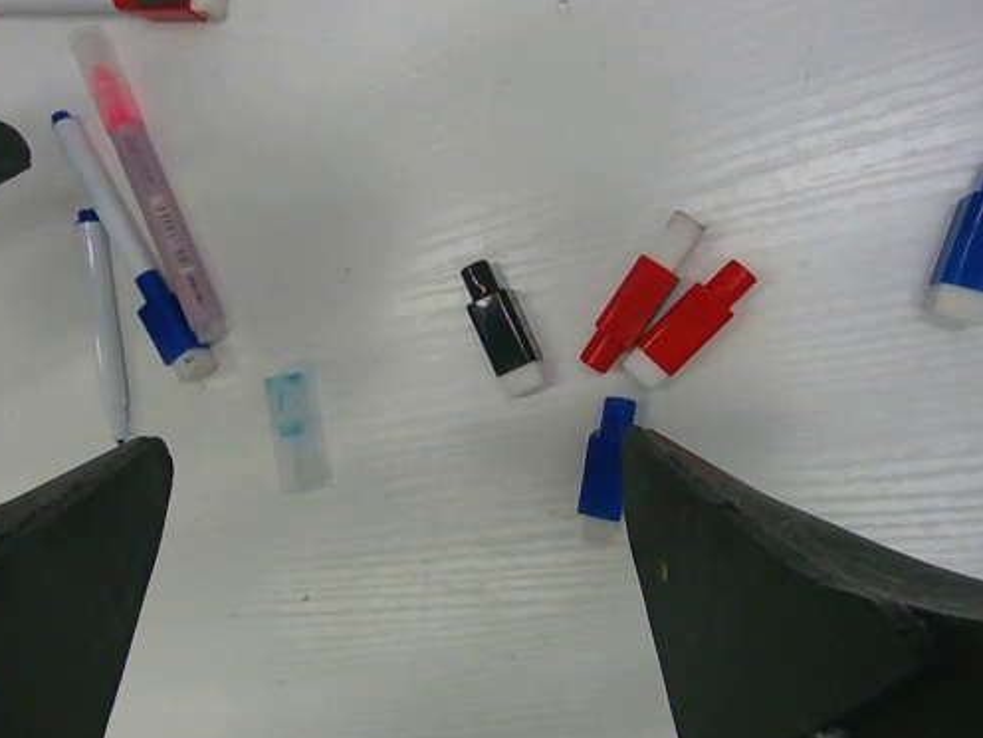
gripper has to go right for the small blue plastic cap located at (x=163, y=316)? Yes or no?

No.

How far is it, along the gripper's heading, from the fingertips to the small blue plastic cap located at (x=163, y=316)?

98 millimeters.

